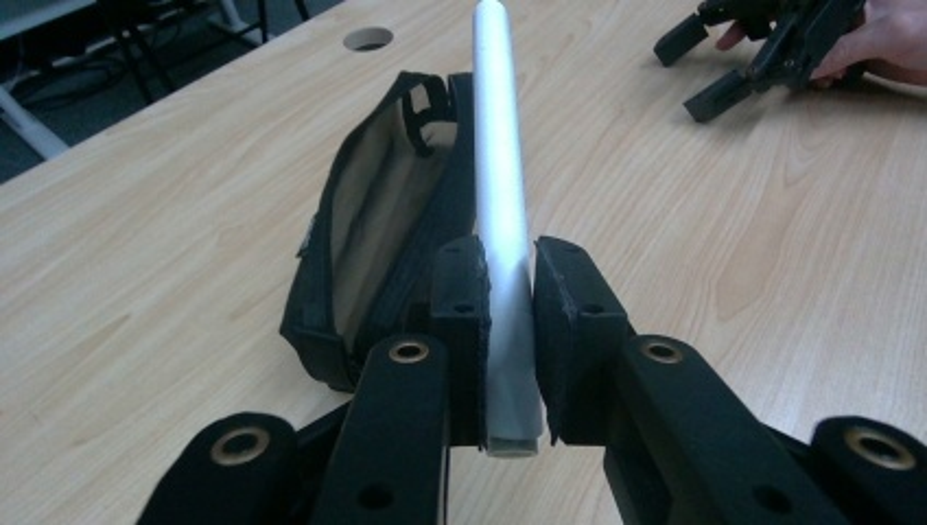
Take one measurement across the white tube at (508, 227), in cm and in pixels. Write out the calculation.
True size ≈ 1.2 cm
Opposite edges: (479, 229), (525, 227)
Size in the image = √((525 − 479)² + (229 − 227)²) = 46 px
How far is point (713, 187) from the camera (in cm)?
31.8
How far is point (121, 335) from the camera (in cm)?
27.0
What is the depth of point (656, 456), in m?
0.060
